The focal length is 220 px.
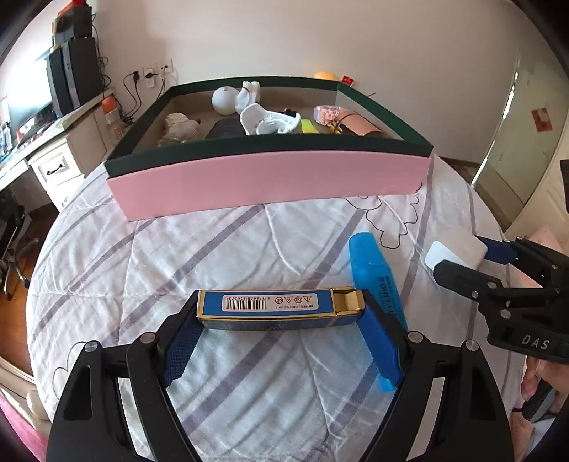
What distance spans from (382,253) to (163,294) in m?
0.153

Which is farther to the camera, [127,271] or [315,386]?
[127,271]

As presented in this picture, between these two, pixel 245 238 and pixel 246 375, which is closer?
pixel 246 375

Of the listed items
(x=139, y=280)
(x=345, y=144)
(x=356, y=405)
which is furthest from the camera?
(x=345, y=144)

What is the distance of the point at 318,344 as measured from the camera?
107 mm

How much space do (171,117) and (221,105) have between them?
76 mm

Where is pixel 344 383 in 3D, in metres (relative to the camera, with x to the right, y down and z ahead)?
(0.034, 0.079, 0.092)

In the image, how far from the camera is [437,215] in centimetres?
17.7

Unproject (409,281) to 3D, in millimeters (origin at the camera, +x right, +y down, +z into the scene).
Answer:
(92, 34, 133)

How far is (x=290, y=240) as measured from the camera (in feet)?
0.501

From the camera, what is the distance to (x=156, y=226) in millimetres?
153

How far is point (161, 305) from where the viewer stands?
11.4 centimetres

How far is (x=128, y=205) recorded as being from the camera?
0.143m

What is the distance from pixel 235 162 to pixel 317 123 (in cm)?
19.9

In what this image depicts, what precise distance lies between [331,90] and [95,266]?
403mm

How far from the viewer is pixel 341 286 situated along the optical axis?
132 millimetres

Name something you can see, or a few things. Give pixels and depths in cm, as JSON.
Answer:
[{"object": "pink box", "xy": [267, 178], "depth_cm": 15.5}, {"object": "blue plastic case", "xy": [377, 281], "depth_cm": 11.9}]

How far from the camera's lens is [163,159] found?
0.126 m
